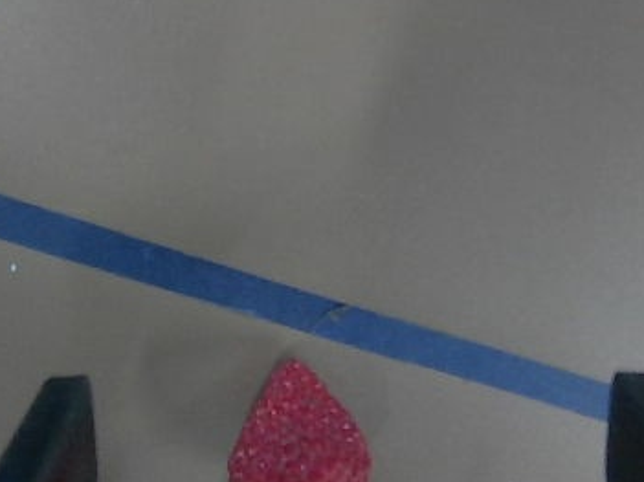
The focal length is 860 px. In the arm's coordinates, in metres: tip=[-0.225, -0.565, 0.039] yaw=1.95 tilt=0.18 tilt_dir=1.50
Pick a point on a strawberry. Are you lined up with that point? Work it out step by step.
Strawberry: pixel (298, 468)
Going straight down, the gripper lands at: (309, 307)
Error right in the image ≈ -0.007 m
Error up in the image ≈ -0.027 m
Image right, in the arm's axes = (cos(yaw), sin(yaw)) = (cos(1.95), sin(1.95)) = (-0.370, 0.929)
Image up, in the arm's axes = (-sin(yaw), cos(yaw)) = (-0.929, -0.370)
Move = error right × image right + error up × image up = -0.007 × (-0.370, 0.929) + (-0.027) × (-0.929, -0.370) = (0.028, 0.003) m
New position = tip + move = (-0.225, -0.565) + (0.028, 0.003) = (-0.197, -0.562) m
Length of the move = √(0.028² + 0.003²) = 0.028 m
Lined up (within 0.02 m)? 0.028 ≥ 0.02, so no
